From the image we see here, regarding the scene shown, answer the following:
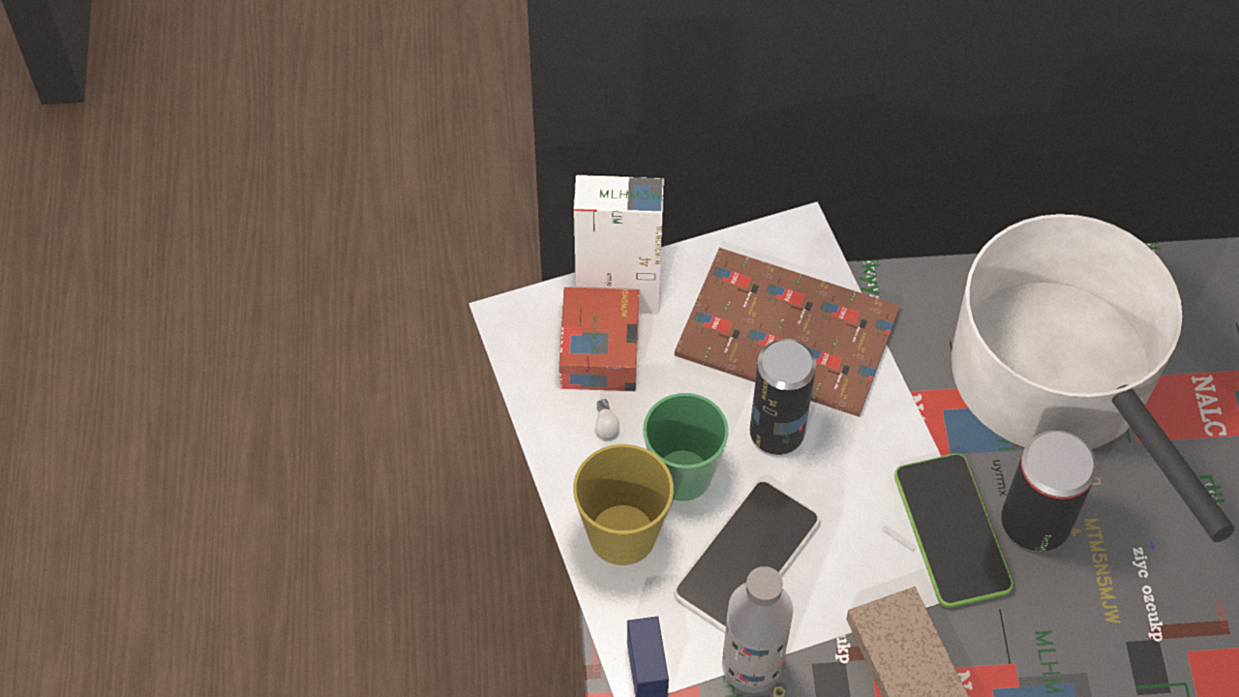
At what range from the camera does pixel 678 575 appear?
1.887 meters

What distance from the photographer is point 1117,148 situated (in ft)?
8.255

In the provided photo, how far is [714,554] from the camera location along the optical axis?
1.889m

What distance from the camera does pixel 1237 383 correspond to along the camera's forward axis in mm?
1995

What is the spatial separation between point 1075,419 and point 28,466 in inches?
65.98

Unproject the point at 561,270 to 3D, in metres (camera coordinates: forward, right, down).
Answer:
(2.656, -0.075, -0.101)

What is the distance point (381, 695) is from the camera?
2.794 meters

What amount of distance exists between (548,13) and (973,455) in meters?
0.676

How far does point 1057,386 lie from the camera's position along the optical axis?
1988 millimetres

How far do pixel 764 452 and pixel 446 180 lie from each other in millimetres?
1395

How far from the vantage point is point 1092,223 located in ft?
6.418

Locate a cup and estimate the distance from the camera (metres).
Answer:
[622, 501], 1.914 metres

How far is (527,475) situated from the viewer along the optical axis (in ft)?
9.737

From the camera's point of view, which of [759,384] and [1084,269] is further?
[1084,269]

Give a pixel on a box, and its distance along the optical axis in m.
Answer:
(599, 339), 1.962 m

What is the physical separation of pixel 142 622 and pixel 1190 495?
1.594m

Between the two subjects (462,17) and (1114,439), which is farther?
(462,17)

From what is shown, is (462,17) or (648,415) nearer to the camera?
(648,415)

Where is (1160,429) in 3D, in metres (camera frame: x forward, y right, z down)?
(1.829, 0.482, 0.072)
